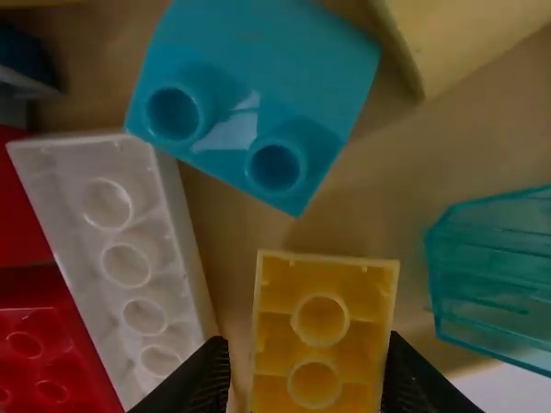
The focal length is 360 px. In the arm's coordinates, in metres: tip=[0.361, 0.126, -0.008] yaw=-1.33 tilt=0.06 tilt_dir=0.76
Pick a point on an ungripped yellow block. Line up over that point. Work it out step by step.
Ungripped yellow block: pixel (316, 354)
Where the gripper would land: (304, 354)
Error right in the picture ≈ 0.004 m
Error up in the picture ≈ 0.011 m
Picture right, in the arm's axes = (cos(yaw), sin(yaw)) = (cos(-1.33), sin(-1.33)) = (0.238, -0.971)
Picture up, in the arm's axes = (-sin(yaw), cos(yaw)) = (0.971, 0.238)
Move = error right × picture right + error up × picture up = 0.004 × (0.238, -0.971) + 0.011 × (0.971, 0.238) = (0.012, -0.001) m
Target = tip + move = (0.361, 0.126) + (0.012, -0.001) = (0.373, 0.125) m
Length of the move = √(0.012² + (-0.001)²) = 0.012 m
Lined up before moving (within 0.02 m)? 0.012 < 0.02, so yes
